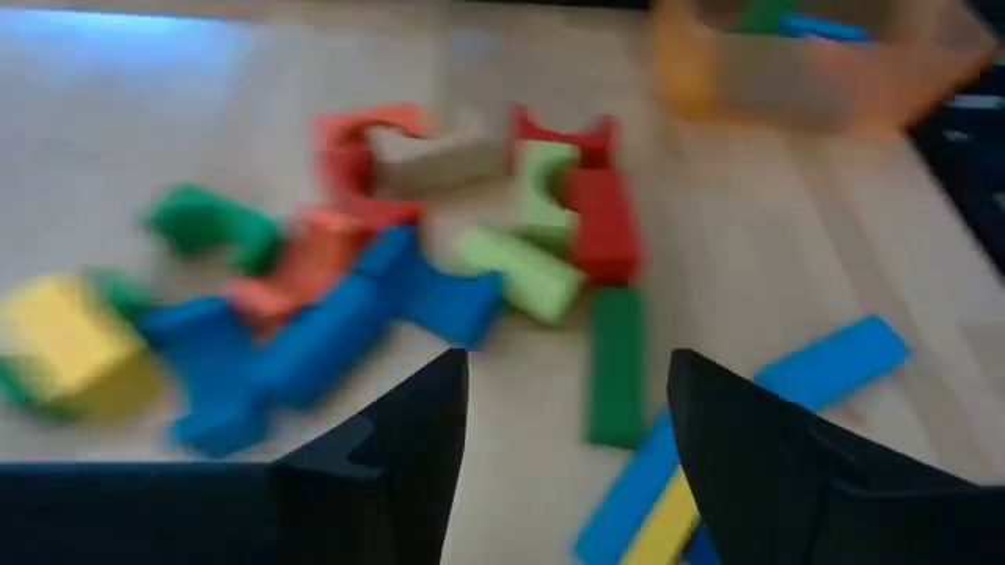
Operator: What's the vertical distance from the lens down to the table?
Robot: ~8.7 inches
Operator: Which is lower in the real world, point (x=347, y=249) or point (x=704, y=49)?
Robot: Point (x=347, y=249)
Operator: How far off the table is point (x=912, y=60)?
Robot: ~2.3 inches
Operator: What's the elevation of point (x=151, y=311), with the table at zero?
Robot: ~1.0 inches
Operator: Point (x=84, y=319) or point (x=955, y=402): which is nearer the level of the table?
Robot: Point (x=955, y=402)
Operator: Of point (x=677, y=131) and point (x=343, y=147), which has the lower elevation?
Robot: Point (x=677, y=131)
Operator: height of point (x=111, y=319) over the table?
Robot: ~1.2 inches
